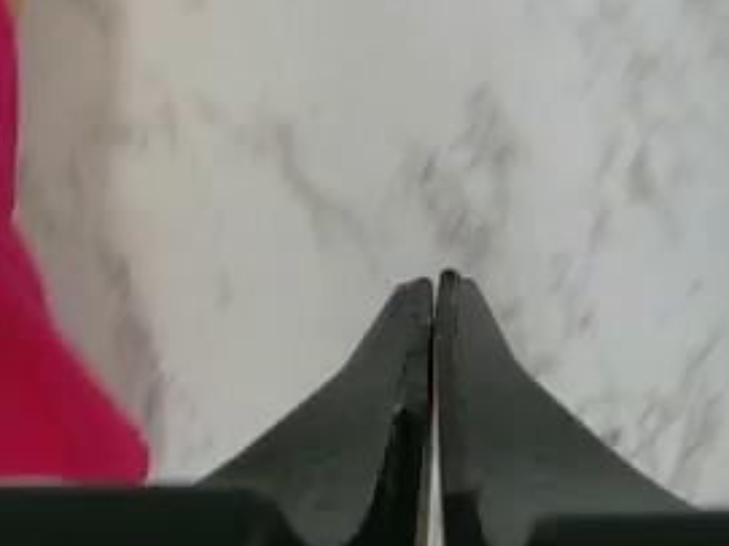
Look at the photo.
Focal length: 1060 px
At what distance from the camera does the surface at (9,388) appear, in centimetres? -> approximately 38.9 centimetres
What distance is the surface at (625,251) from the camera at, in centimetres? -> approximately 52.6 centimetres
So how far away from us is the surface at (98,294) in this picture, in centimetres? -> approximately 49.0 centimetres
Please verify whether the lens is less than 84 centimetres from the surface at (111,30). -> yes
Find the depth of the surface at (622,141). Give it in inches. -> approximately 21.3 inches
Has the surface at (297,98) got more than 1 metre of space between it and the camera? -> no
